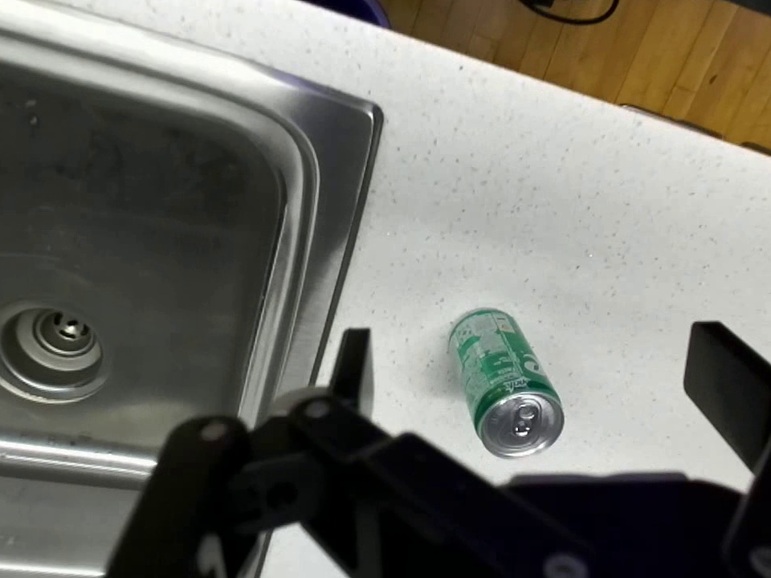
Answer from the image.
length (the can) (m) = 0.110
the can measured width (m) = 0.052
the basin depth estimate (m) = 0.485
